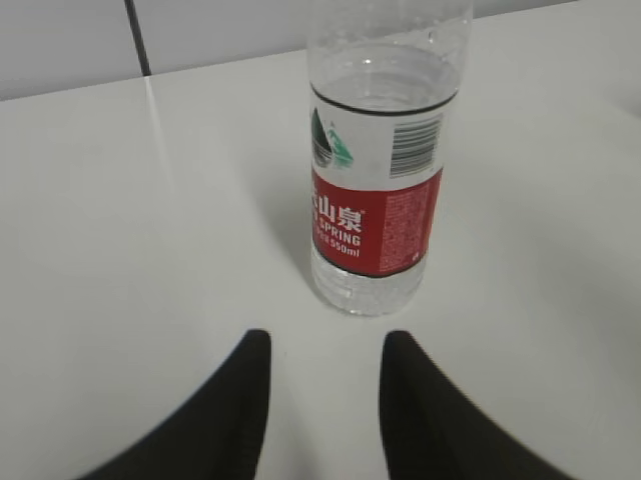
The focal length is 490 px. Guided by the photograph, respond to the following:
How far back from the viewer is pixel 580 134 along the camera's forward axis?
0.40 metres

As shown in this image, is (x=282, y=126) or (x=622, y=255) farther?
(x=282, y=126)

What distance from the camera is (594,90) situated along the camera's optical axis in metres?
0.46

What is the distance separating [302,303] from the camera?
0.889 feet

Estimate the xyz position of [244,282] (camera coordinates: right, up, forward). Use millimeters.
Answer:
(-46, -33, 284)

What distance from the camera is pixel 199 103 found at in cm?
43.8

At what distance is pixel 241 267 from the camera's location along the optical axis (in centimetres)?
29.3

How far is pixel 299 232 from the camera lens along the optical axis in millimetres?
316

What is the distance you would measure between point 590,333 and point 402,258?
10.6cm

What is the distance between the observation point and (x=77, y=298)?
27.6 cm

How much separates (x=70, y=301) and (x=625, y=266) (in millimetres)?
317

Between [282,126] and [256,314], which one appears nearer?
[256,314]

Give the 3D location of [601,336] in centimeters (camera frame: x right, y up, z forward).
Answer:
(14.1, -5.6, 25.1)

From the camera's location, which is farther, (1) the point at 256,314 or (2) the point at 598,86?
(2) the point at 598,86

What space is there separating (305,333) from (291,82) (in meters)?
0.29

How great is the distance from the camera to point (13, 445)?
0.21 meters

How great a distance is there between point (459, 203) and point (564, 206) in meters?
0.07

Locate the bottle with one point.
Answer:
[379,181]
